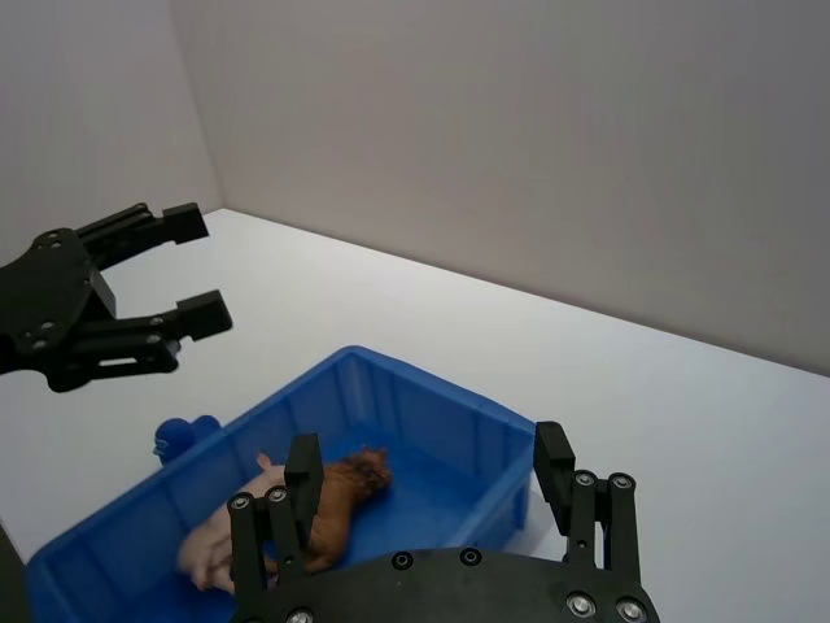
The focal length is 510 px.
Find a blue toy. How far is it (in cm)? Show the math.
Pixel: (183, 435)
Opposite edges: (153, 450), (207, 415)
Size in pixels = √((207 − 153)² + (450 − 415)²) = 64 px
Actual size ≈ 4.7 cm
Distance = focal length × actual size / size in pixels = 510 × 4.7 / 64 = 37.5 cm
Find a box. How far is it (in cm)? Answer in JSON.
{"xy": [415, 391], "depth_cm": 36.6}
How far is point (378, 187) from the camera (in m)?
0.674
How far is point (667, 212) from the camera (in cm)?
45.8
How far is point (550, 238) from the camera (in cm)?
54.6
